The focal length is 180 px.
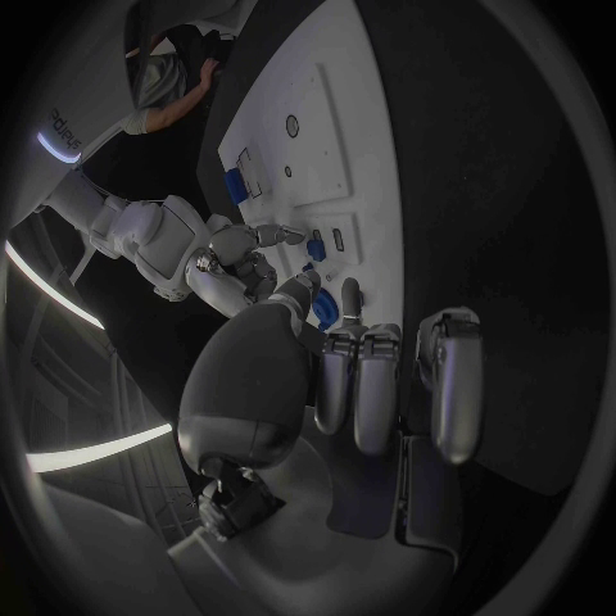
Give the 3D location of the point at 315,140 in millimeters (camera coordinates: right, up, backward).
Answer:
(5, 140, -146)

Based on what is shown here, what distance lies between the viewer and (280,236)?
0.23 meters

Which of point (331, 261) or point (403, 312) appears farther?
point (331, 261)

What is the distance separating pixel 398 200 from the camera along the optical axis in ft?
0.43

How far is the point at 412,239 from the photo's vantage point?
0.14 meters

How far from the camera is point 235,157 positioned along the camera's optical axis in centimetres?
27.6

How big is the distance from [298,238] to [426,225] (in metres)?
0.17

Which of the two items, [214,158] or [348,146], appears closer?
[348,146]

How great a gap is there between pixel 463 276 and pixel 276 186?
10.28 inches

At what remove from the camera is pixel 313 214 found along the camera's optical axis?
0.22m

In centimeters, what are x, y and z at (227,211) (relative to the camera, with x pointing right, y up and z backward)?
(-25.3, 24.0, -46.0)

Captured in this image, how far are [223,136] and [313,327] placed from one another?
406 mm

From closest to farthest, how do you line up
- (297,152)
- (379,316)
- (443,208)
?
(443,208)
(297,152)
(379,316)

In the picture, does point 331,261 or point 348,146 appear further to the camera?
point 331,261

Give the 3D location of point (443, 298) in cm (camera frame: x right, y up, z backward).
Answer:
(13.6, 0.9, -14.4)

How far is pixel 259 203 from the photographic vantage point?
0.30m

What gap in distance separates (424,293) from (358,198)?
0.347 feet

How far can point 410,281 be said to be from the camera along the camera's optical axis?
167 millimetres

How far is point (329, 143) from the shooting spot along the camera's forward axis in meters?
0.14

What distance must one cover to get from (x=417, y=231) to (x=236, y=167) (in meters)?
0.35

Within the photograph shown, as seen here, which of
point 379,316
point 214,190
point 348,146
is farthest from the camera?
point 214,190

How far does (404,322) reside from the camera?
7.75 inches

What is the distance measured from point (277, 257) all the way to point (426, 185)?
271 mm
